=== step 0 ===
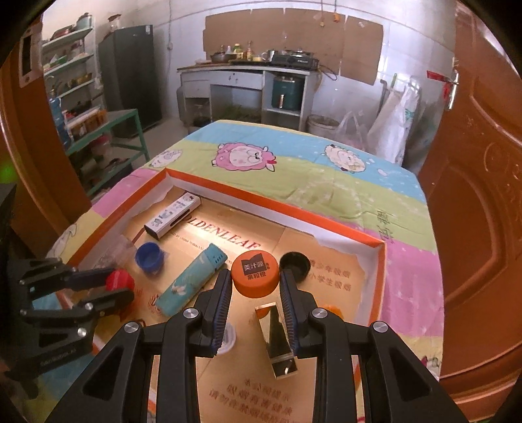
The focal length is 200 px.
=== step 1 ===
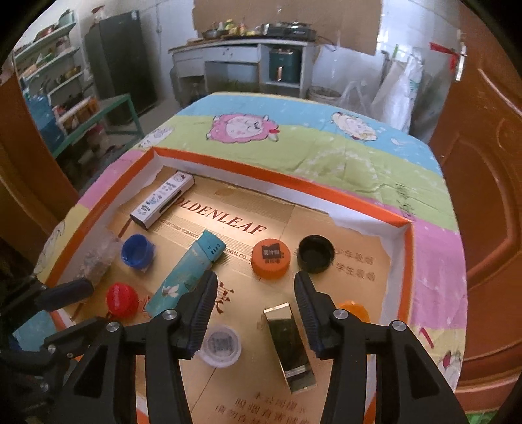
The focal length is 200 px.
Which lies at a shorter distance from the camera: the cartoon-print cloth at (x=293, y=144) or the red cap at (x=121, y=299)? It looks like the red cap is nearer.
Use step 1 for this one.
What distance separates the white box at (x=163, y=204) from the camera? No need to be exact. 185 millimetres from the camera.
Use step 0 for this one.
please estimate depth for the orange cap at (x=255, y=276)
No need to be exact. Around 116 millimetres.
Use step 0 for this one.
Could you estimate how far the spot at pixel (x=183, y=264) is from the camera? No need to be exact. 193 millimetres from the camera.
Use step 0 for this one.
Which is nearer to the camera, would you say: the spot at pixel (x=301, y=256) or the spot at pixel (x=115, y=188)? Pretty sure it's the spot at pixel (x=301, y=256).
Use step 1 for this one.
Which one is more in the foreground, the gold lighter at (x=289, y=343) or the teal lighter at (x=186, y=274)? Pretty sure it's the gold lighter.
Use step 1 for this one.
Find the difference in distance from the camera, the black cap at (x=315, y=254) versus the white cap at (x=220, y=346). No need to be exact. The black cap at (x=315, y=254) sits 35 millimetres further back.
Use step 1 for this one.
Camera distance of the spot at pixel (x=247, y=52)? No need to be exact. The spot at pixel (x=247, y=52) sits about 1072 millimetres away.
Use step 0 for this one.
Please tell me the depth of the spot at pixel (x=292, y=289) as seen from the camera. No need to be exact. Approximately 98 millimetres.
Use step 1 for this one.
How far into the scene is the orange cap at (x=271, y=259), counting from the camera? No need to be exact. Estimated at 145 millimetres.
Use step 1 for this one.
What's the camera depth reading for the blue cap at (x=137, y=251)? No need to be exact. 153 millimetres, roughly.
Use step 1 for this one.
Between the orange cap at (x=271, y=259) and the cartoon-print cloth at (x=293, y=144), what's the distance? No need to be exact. Estimated: 185 millimetres.
